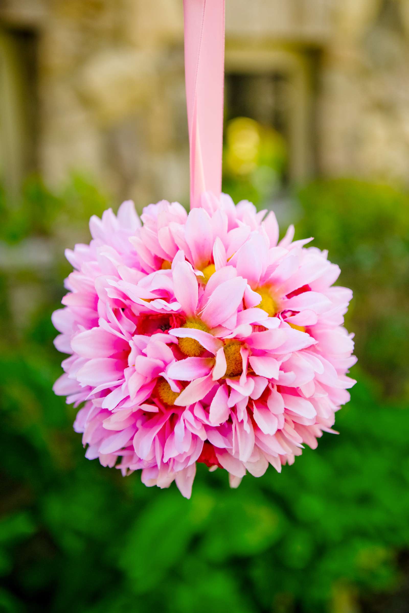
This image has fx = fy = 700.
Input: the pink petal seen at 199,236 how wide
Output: 1.4 cm.
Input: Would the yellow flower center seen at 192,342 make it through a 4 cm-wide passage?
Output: Yes.
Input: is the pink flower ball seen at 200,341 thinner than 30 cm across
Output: Yes.
